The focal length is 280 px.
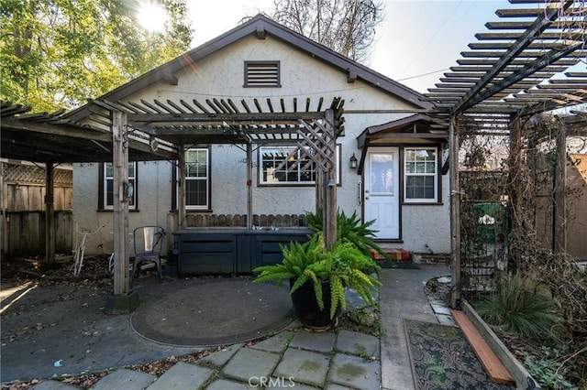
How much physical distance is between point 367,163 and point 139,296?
5.04m

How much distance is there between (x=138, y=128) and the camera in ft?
13.2

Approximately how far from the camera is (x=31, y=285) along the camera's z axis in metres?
4.84

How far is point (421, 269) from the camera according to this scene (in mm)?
5387

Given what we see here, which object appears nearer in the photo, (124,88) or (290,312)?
(290,312)

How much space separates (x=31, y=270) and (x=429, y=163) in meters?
8.64

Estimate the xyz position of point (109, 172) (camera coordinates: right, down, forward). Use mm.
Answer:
(-4364, -533, 6590)

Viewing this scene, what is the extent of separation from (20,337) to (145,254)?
1.92 m

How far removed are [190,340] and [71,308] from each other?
216 centimetres

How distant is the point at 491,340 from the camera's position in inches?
102

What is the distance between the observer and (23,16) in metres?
8.05

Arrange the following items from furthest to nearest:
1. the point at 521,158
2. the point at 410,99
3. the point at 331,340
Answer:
the point at 410,99 → the point at 521,158 → the point at 331,340

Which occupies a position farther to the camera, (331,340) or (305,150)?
(305,150)

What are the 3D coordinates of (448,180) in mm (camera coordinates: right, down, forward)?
(3415, -314, 6137)

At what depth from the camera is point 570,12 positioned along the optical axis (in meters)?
1.76

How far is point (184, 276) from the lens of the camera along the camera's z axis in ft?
17.0

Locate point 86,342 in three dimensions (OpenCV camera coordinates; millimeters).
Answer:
(-2131, 1526, 2861)

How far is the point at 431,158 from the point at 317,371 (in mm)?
5442

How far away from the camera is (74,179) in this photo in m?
6.48

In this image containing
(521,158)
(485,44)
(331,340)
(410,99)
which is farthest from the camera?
(410,99)

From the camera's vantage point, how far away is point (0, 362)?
2523mm

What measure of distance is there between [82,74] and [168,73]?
20.8 feet

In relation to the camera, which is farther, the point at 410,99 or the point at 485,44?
the point at 410,99
